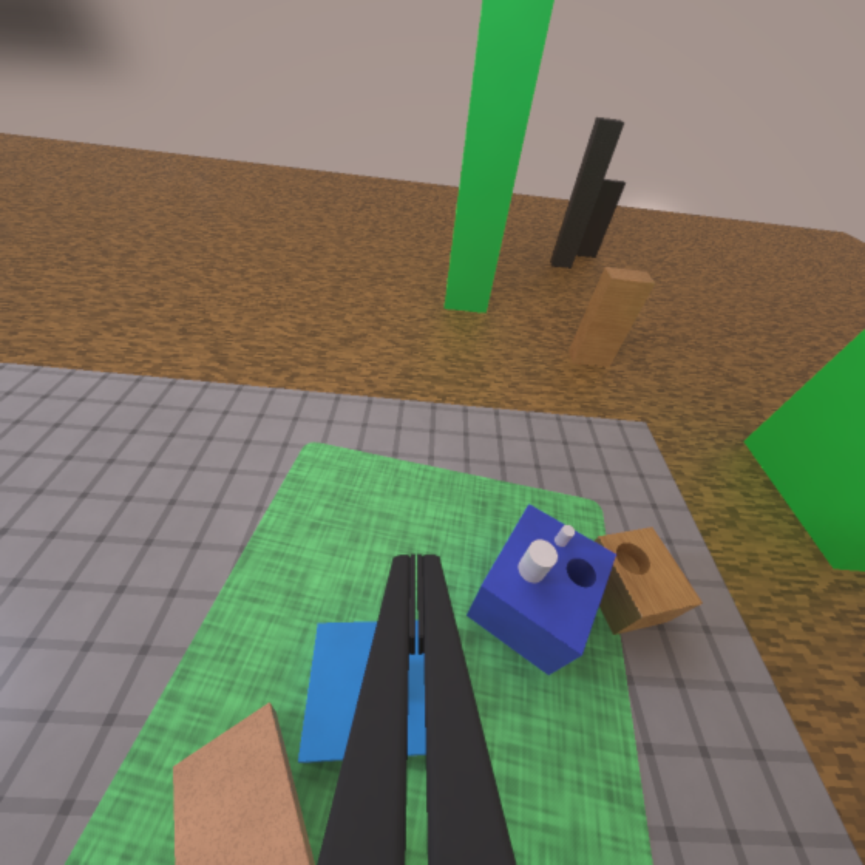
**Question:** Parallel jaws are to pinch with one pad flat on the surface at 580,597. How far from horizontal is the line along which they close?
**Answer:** approx. 90 deg

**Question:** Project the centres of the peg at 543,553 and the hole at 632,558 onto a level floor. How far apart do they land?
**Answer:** approx. 4.2 inches

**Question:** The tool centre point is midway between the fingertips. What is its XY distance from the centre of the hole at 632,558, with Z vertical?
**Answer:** approx. 8.8 inches

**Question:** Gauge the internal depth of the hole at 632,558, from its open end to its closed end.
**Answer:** approx. 0.7 inches

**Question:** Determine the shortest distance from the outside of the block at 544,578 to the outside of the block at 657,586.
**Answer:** approx. 0.3 inches

